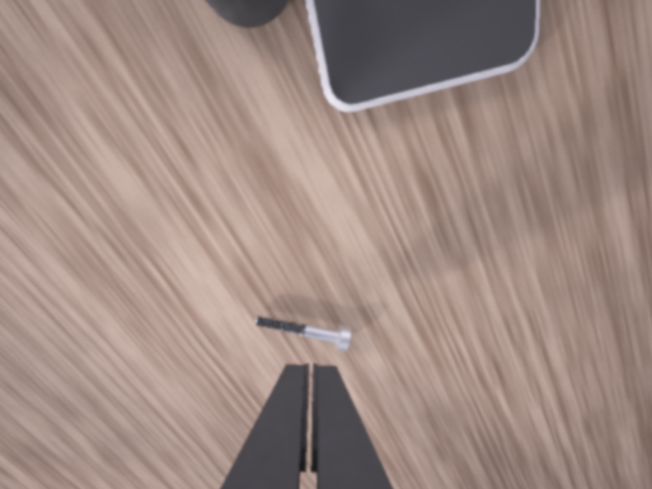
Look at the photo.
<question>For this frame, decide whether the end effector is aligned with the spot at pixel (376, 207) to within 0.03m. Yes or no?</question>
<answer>No.</answer>
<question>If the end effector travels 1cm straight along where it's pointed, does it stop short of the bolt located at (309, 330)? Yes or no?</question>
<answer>Yes.</answer>
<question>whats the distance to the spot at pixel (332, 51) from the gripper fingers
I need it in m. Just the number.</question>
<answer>0.115</answer>
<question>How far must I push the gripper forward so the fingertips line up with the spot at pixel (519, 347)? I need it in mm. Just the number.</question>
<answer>30</answer>
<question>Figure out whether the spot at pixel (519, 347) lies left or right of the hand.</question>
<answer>right</answer>
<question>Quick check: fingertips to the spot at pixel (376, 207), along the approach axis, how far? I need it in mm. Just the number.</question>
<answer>28</answer>
